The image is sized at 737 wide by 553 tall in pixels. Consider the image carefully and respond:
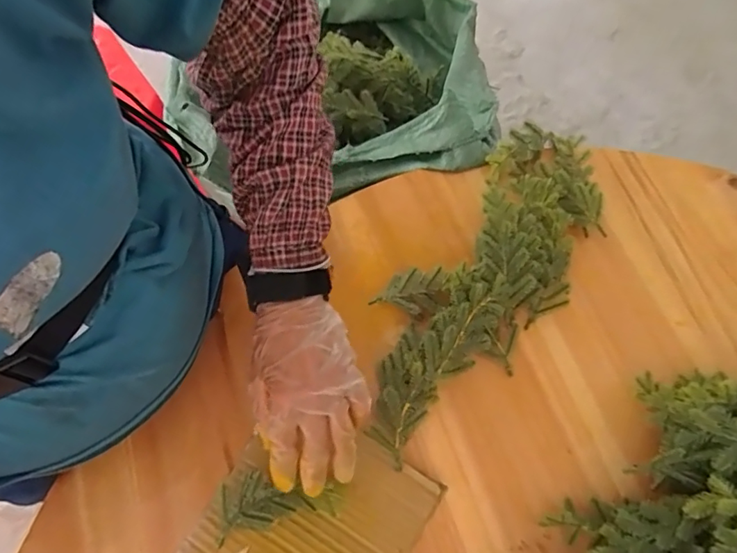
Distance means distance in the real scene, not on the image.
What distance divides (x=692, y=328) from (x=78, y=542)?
2.048 ft

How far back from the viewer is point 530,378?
49.9cm

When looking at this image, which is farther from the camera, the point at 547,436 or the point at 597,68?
the point at 597,68

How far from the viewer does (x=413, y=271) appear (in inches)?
20.37

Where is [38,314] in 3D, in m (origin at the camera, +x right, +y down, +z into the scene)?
(-0.166, 0.019, 0.248)

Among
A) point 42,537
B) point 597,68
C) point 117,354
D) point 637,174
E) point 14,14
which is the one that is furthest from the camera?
point 597,68

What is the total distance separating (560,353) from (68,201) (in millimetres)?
456

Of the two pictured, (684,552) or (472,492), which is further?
(472,492)

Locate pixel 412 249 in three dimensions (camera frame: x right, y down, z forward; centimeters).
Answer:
(4.8, -2.9, 54.2)

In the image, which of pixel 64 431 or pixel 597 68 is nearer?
pixel 64 431

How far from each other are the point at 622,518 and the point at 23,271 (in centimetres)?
45.1

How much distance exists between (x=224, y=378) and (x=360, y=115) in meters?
0.43

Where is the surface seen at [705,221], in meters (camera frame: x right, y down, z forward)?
(0.396, -0.065, 0.580)

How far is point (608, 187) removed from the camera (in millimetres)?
593

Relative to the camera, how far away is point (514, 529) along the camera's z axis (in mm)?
441

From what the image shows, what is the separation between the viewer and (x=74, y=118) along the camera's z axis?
20.7 cm

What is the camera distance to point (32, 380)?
0.30 meters

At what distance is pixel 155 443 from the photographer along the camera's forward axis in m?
0.45

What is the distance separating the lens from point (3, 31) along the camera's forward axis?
0.17 m

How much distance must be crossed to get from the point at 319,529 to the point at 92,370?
0.23m

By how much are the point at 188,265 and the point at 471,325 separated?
0.26 metres

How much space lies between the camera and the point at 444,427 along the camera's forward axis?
1.557 feet

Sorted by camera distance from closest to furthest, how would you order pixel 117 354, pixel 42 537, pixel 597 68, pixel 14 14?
1. pixel 14 14
2. pixel 117 354
3. pixel 42 537
4. pixel 597 68
